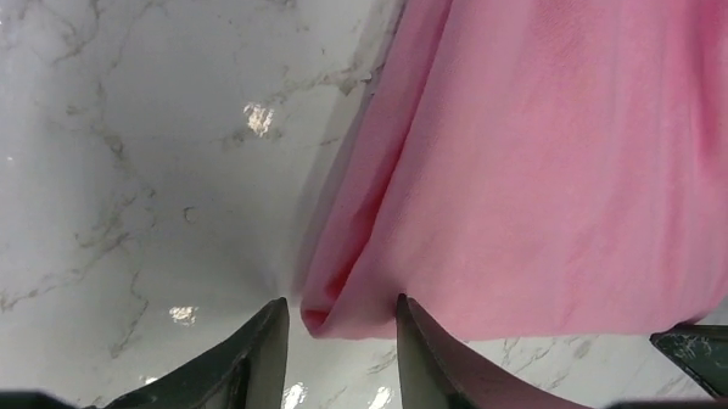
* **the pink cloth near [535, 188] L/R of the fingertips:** right
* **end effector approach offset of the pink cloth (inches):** 1.7
